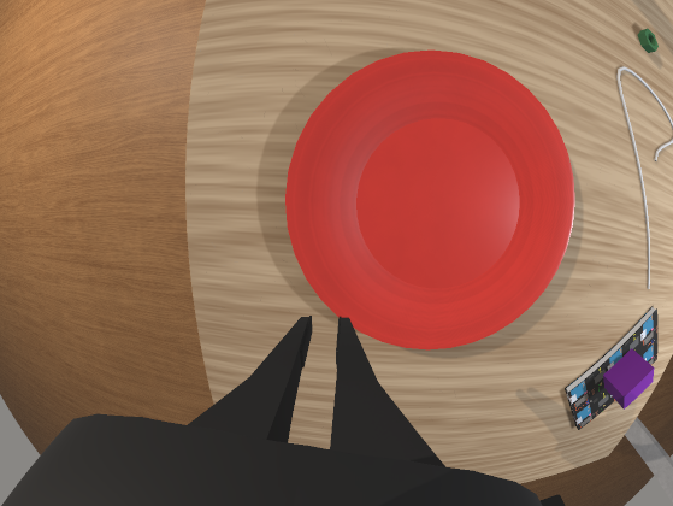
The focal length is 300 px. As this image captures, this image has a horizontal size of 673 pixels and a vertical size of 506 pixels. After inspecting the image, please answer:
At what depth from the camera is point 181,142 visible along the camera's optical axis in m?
0.829

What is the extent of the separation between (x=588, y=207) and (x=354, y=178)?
228mm

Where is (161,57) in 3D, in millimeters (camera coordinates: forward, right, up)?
(744, -601, 674)

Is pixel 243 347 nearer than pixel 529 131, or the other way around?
pixel 529 131

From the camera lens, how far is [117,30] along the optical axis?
2.306ft

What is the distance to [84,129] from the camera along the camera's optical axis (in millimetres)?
818

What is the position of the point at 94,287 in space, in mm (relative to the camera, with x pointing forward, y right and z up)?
(1007, -1074, -138)

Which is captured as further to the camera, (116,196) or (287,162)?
(116,196)

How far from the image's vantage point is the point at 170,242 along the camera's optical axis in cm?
92.5

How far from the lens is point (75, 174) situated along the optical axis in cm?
87.0

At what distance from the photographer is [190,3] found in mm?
684

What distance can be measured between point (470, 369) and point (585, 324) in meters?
0.152

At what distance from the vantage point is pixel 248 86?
20.5 cm

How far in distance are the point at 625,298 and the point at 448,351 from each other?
0.801 ft

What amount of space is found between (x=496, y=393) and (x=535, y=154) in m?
0.251

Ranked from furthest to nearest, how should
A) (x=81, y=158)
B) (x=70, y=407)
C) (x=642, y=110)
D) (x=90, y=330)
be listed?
(x=70, y=407) > (x=90, y=330) > (x=81, y=158) > (x=642, y=110)

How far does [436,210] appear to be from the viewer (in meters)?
0.221
